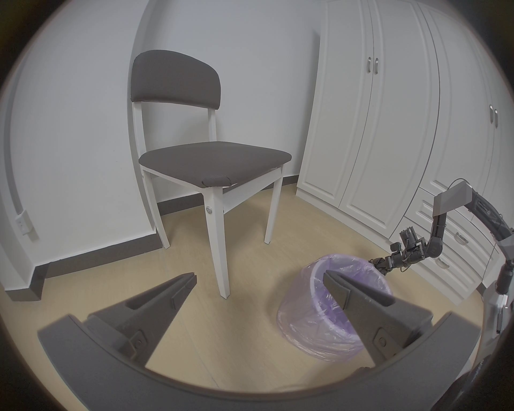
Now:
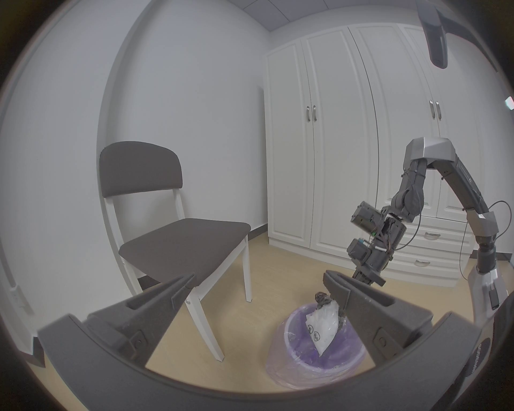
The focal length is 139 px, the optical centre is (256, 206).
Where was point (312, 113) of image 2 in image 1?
[374, 65]
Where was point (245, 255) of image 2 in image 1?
[275, 191]
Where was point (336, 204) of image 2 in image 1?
[380, 168]
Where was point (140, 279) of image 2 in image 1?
[159, 203]
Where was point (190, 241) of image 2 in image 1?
[222, 152]
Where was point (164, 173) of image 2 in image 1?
[202, 89]
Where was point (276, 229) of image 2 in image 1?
[307, 180]
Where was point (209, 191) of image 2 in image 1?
[245, 124]
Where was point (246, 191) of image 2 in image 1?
[284, 134]
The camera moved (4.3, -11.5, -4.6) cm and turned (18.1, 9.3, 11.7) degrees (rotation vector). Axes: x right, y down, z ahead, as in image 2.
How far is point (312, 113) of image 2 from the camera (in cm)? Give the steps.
Match in image 1: (374, 65)
Lens distortion: too large to triangulate
Depth by eye ≈ 77.4 cm
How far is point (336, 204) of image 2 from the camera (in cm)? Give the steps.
Match in image 1: (380, 168)
Lens distortion: too large to triangulate
Depth by eye ≈ 81.3 cm
